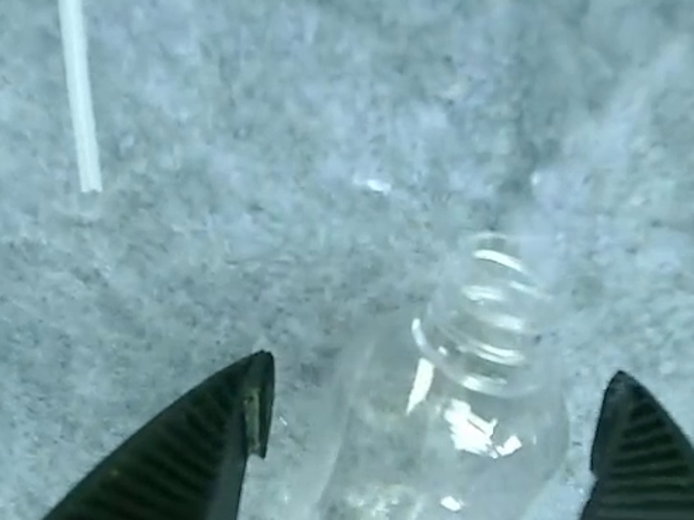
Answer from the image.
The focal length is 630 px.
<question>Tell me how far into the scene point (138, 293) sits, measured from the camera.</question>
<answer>Point (138, 293) sits about 12.6 centimeters away.</answer>
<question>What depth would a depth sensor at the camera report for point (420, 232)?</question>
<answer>About 11.8 centimeters.</answer>
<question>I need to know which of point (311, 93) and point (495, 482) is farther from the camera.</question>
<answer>My answer is point (495, 482).</answer>
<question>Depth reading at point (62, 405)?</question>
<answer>Somewhere near 14.0 centimeters.</answer>
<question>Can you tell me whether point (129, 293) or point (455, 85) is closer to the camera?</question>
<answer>point (455, 85)</answer>
